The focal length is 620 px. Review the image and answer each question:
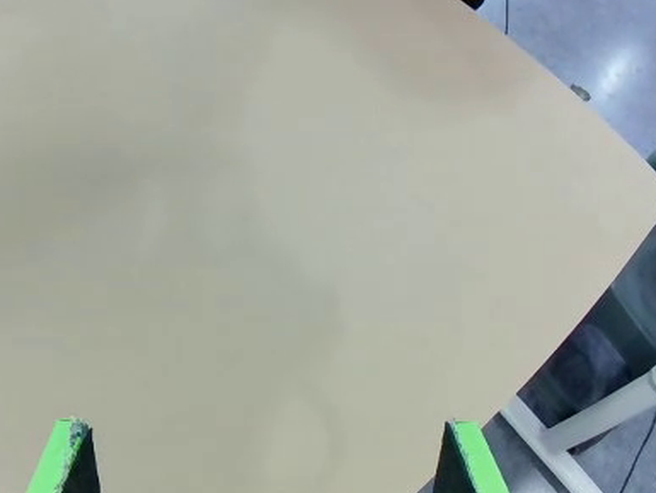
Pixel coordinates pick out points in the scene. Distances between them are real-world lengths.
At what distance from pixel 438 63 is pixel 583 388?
1.048 metres

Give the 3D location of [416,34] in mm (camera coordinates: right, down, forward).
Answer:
(84, -193, 542)

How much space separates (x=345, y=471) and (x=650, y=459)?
1.284 metres

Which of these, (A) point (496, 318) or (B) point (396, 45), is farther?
(B) point (396, 45)

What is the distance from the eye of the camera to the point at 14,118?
42.7 centimetres

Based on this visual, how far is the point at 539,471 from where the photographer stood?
4.141 ft

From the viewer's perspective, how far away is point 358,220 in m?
0.429

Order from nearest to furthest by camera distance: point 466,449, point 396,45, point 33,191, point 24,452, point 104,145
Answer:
point 466,449 < point 24,452 < point 33,191 < point 104,145 < point 396,45

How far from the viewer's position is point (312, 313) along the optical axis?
38.8cm

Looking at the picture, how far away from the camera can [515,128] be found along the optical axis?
1.655 ft

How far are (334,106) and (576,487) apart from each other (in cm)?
111.6

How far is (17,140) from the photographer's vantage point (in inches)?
16.39

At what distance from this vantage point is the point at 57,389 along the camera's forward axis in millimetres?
334

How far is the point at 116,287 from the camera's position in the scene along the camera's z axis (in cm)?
37.3

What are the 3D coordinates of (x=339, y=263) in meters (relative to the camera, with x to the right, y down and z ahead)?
(0.008, 0.011, 0.409)

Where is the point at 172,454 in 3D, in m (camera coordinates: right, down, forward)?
(-0.086, 0.118, 0.329)

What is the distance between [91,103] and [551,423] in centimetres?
120.0

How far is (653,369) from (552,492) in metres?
0.475

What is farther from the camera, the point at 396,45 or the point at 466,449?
the point at 396,45

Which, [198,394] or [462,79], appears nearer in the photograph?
[198,394]

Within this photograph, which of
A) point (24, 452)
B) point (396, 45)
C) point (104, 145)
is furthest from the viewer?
point (396, 45)

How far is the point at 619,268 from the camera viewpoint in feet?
1.491

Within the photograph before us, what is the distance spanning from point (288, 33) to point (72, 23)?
191 mm
